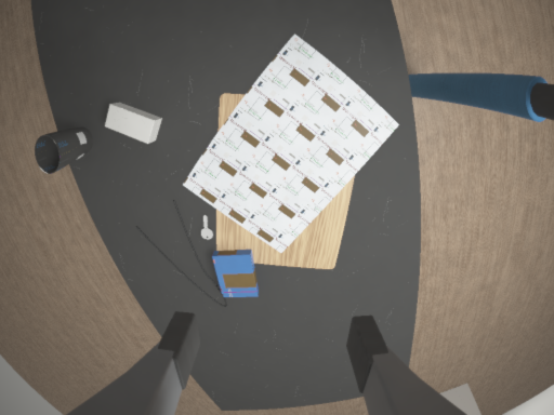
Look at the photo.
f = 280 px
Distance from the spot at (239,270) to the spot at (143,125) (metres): 0.297
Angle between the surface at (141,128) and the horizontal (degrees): 0
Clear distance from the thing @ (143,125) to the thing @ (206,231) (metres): 0.152
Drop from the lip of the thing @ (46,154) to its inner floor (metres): 0.096
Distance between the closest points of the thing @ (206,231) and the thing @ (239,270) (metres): 0.026
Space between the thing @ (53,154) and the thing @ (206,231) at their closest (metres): 0.245
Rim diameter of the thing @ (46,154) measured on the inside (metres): 0.061
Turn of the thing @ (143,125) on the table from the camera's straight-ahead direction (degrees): 70
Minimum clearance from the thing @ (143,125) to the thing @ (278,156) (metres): 0.080
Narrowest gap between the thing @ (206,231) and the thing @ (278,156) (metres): 0.021
